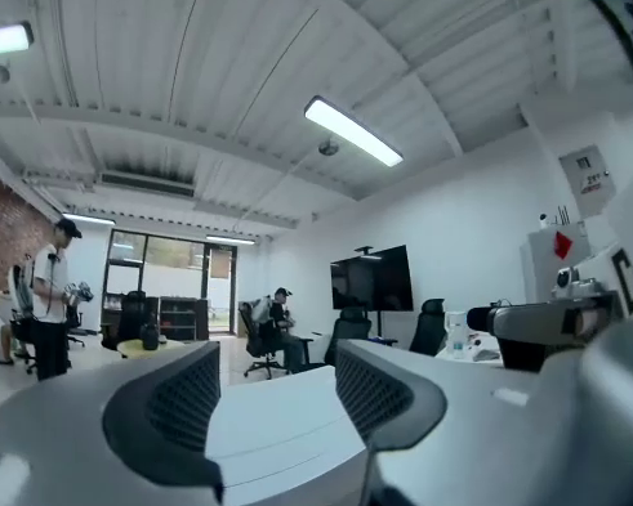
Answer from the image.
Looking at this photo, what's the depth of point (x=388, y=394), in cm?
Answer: 6.3 centimetres
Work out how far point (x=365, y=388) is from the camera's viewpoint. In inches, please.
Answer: 2.9 inches
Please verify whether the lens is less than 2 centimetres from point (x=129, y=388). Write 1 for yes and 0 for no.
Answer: 0
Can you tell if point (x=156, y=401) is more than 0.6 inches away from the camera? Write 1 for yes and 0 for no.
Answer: 1
